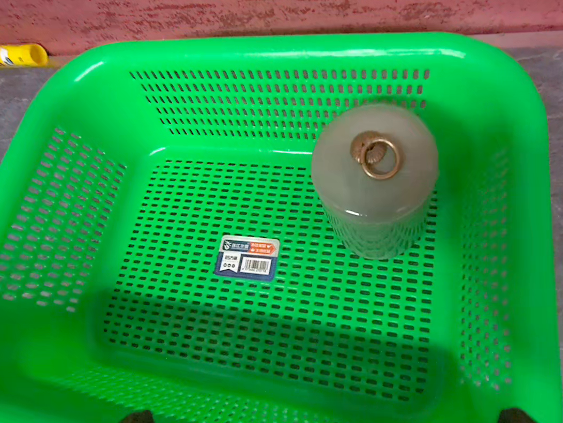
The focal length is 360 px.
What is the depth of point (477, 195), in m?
0.252
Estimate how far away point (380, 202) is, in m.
0.212
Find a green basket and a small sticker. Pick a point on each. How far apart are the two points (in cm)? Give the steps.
Green basket: pixel (326, 387), depth ~ 26.8 cm
Small sticker: pixel (247, 255), depth ~ 31.3 cm
Offset across the image ~ 11.1 cm
Depth offset = 31.3 - 26.8 = 4.5 cm
Straight-line distance = sqrt(offset across the image**2 + depth offset**2) = sqrt(11.1**2 + 4.5**2) = 12.0 cm
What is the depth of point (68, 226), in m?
0.306
